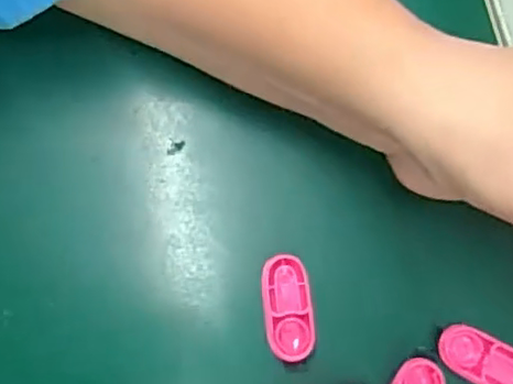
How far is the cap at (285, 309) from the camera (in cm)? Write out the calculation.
Edge pixels: (282, 254), (294, 365)
True span ~ 3.7 cm
Span in pixels = sqrt((294 - 282)**2 + (365 - 254)**2) = 112 px
Focal length ~ 670 px
Distance = focal length * true span / span in pixels = 670 * 3.7 / 112 = 22.1 cm
